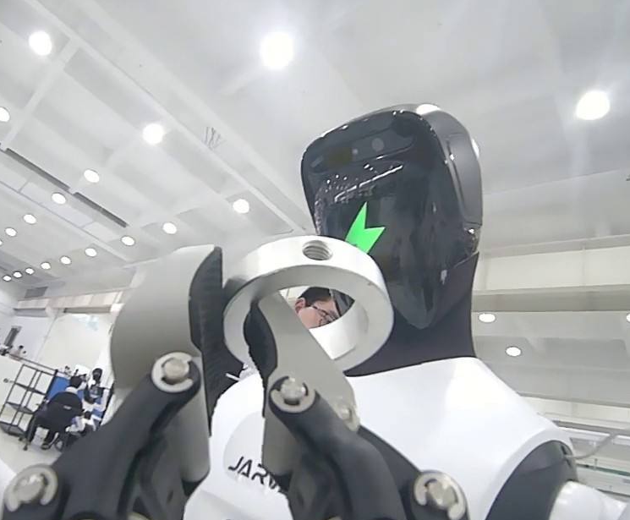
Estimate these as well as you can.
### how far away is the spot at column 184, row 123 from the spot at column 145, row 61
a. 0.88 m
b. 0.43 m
a

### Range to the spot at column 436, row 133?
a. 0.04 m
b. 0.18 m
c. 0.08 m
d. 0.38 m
d

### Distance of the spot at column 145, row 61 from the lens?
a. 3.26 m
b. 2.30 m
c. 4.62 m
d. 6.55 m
c

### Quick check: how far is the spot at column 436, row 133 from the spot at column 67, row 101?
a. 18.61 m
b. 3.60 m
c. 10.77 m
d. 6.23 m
d

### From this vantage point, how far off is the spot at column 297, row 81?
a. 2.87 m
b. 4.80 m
b

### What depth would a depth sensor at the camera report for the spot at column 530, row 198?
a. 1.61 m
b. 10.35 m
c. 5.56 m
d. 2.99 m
c

